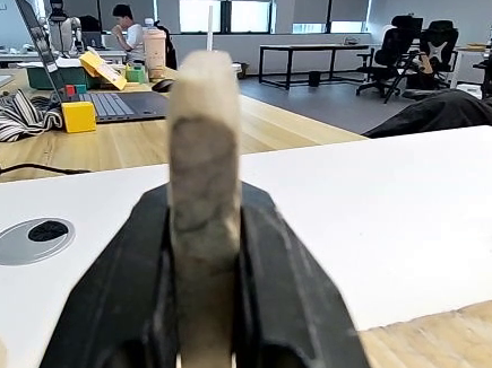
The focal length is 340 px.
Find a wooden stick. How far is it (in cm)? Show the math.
Location: (216, 183)
Edge pixels: (171, 227), (239, 227)
Size in the image = 239 − 171 = 68 px
Actual size ≈ 1.3 cm
Distance = focal length × actual size ÷ size in the image = 340 × 1.3 ÷ 68 = 6.5 cm
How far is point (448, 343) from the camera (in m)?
0.127
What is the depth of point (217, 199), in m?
0.060
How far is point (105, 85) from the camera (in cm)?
80.4
